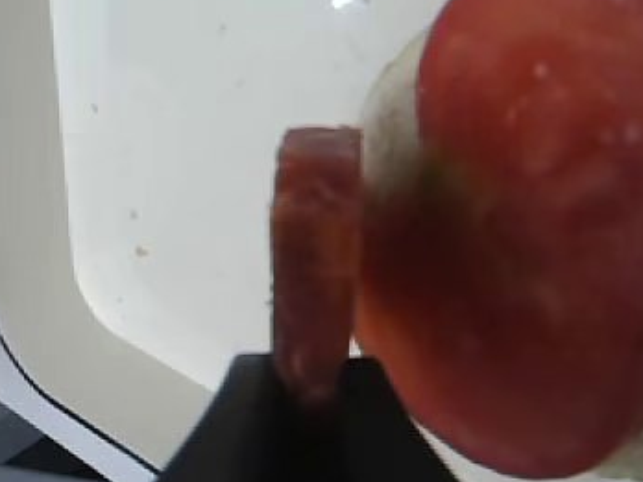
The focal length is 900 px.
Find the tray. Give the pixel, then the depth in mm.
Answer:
(252, 6), 187 mm

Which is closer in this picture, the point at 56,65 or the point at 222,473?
the point at 222,473

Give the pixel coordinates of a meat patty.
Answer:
(318,265)

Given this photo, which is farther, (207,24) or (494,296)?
(207,24)

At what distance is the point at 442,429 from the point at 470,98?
0.064 m

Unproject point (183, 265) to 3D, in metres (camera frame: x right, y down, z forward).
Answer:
(-0.036, 0.006, 0.236)

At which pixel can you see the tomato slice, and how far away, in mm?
(573, 216), 135 mm

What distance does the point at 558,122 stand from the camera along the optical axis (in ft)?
0.423

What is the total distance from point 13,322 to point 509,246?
0.166 meters

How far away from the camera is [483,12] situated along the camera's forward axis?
12.8 cm

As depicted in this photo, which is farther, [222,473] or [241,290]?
[241,290]

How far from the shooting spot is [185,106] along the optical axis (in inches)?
8.32

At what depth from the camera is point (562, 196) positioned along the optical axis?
0.440ft

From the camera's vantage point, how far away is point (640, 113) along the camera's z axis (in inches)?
4.75

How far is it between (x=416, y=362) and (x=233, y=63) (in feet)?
0.253

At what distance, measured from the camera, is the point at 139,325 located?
0.851 feet

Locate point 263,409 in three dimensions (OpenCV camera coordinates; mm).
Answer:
(-6, 19, 102)

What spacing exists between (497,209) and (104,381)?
153 millimetres

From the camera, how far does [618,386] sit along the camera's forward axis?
14.1 cm

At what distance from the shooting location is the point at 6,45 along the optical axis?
0.226m
